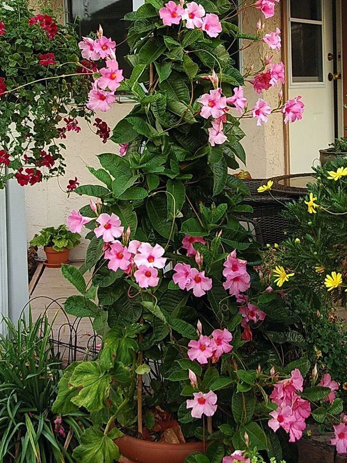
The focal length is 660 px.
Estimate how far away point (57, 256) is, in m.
5.098
